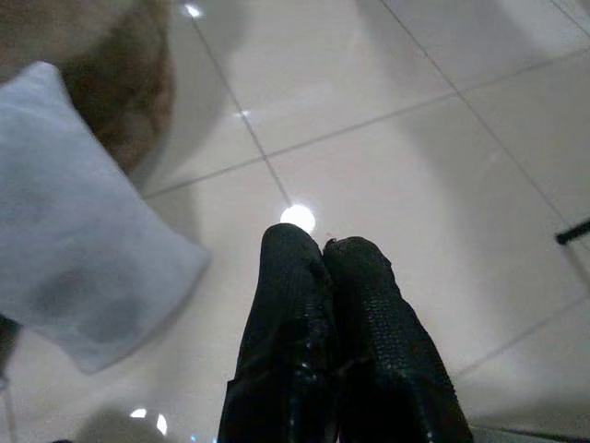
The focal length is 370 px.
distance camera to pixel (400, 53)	101.8 centimetres
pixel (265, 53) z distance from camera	96.4 centimetres
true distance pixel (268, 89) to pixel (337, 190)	31.1 centimetres
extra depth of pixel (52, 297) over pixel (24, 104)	6.1 centimetres
